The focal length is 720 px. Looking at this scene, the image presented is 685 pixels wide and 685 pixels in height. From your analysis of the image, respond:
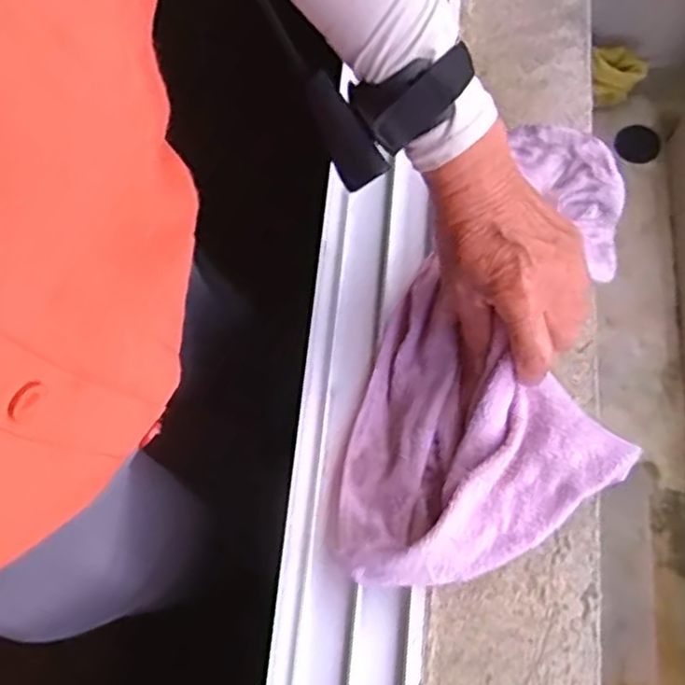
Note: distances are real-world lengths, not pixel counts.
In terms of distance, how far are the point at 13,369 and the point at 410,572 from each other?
0.285 metres

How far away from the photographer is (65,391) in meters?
0.229

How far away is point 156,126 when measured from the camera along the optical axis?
8.91 inches

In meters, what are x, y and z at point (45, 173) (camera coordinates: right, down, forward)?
(-0.077, -0.044, 0.187)

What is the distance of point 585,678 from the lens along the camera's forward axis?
443 mm

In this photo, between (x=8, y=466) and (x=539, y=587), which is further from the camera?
(x=539, y=587)

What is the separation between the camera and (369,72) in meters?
0.388

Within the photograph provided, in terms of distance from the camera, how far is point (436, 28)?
0.375m

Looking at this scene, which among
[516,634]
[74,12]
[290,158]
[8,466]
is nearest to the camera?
[74,12]

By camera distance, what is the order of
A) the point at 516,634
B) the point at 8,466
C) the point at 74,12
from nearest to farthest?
the point at 74,12
the point at 8,466
the point at 516,634

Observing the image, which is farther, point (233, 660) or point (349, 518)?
point (233, 660)

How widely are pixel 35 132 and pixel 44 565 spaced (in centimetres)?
34.2

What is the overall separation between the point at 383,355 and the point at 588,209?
20.0cm

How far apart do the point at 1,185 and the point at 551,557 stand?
0.404 metres

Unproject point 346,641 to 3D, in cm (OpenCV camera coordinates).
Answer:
(0.3, 19.2, 46.3)

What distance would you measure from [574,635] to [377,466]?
0.525 ft

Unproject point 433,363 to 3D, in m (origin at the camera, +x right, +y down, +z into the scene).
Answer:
(0.060, 0.014, 0.477)

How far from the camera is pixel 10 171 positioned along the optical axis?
177mm

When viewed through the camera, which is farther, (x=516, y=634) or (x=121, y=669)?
(x=121, y=669)

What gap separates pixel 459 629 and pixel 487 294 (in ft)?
0.688

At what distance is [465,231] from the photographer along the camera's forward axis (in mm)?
419

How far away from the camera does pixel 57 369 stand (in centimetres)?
21.8

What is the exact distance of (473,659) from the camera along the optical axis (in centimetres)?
44.5
